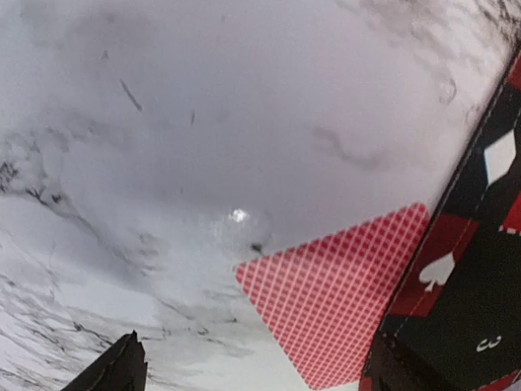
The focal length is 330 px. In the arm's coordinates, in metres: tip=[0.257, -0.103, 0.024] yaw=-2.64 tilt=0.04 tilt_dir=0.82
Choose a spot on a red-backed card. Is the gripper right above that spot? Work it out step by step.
Red-backed card: at (321, 293)
Going straight down, the gripper lands at: (258, 309)
Offset right in the image ≈ 0.020 m
Offset up in the image ≈ 0.008 m
Image right, in the arm's axes = (cos(yaw), sin(yaw)) = (cos(-2.64), sin(-2.64)) = (-0.877, -0.481)
Image up, in the arm's axes = (-sin(yaw), cos(yaw)) = (0.481, -0.877)
Move = offset right × image right + offset up × image up = 0.020 × (-0.877, -0.481) + 0.008 × (0.481, -0.877) = (-0.014, -0.017) m
Target = tip + move = (0.257, -0.103) + (-0.014, -0.017) = (0.243, -0.120) m
Length of the move = √((-0.014)² + (-0.017)²) = 0.022 m
Lined up (within 0.02 m)? 0.022 ≥ 0.02, so no
